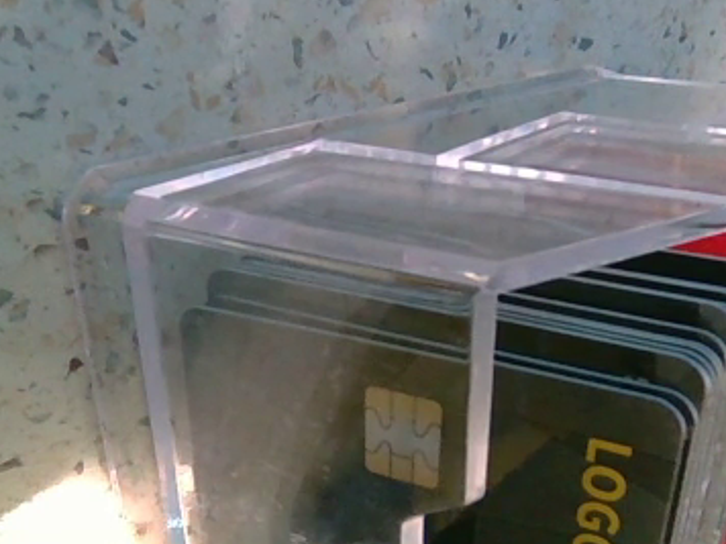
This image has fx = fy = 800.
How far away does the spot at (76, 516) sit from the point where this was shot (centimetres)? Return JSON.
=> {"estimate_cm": 9.9}
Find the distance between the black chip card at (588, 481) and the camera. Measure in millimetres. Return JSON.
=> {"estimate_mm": 74}
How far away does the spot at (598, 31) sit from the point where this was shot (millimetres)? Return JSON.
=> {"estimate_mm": 140}
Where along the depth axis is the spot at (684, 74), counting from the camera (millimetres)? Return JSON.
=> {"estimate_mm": 162}
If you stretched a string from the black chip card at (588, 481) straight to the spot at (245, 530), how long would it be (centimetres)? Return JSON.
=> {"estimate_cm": 4.2}
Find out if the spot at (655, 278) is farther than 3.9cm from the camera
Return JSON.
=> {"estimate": true}
